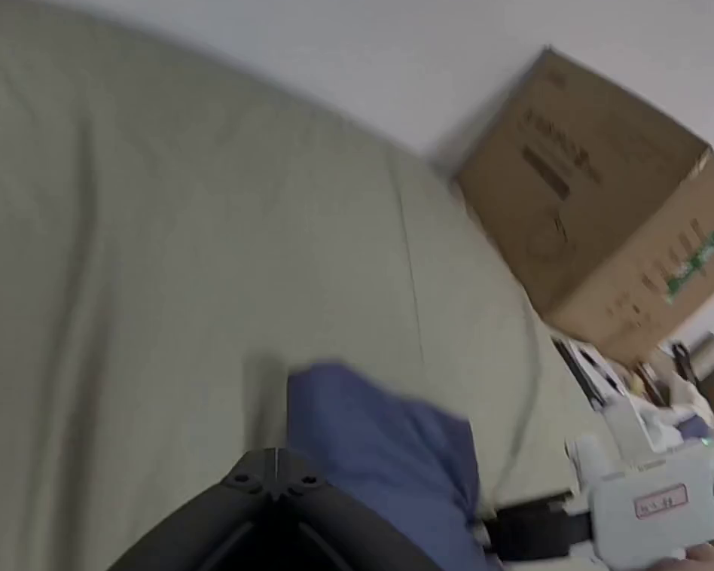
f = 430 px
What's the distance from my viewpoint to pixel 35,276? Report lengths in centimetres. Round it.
25
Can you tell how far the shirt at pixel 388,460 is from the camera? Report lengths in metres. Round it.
0.29
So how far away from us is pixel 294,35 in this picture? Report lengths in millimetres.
913
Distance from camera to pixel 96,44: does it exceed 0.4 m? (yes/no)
yes
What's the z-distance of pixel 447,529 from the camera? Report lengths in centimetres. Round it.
29
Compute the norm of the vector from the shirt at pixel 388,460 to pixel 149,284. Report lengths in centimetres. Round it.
23
